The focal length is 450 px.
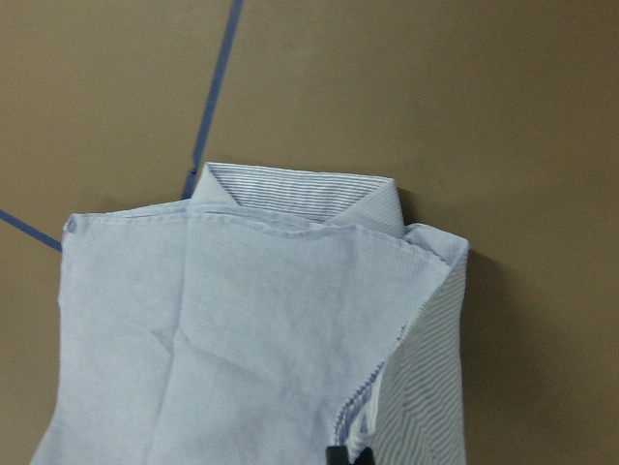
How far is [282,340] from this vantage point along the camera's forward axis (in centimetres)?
34.9

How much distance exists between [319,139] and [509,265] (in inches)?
6.50

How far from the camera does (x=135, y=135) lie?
0.426 meters

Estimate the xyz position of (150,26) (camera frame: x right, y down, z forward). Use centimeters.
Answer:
(-14.7, -18.8, 41.1)

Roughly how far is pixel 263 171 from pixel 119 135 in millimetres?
170

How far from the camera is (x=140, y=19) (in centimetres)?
41.5

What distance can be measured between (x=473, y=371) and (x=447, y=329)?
0.312ft

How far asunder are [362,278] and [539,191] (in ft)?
0.432

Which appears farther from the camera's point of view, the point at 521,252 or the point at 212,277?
the point at 212,277

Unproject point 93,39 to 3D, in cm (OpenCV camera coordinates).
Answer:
(-21.5, -18.9, 44.1)

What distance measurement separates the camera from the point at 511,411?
12.17 inches

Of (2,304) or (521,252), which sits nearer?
(521,252)

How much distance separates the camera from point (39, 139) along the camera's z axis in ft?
1.574

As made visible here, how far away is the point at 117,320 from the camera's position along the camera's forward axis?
0.435 metres

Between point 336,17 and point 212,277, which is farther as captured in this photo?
point 212,277

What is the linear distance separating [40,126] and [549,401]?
0.535 metres

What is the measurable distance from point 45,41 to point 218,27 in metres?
0.219

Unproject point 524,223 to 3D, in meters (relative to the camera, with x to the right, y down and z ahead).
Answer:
(0.143, -0.005, 0.298)

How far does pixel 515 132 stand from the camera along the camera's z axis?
0.299 meters

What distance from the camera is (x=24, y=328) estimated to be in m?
0.508

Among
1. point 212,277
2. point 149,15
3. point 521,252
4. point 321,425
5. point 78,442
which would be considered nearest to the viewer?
point 521,252

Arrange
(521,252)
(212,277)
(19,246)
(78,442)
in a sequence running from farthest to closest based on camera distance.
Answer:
1. (19,246)
2. (78,442)
3. (212,277)
4. (521,252)

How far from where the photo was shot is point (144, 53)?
41.6 centimetres
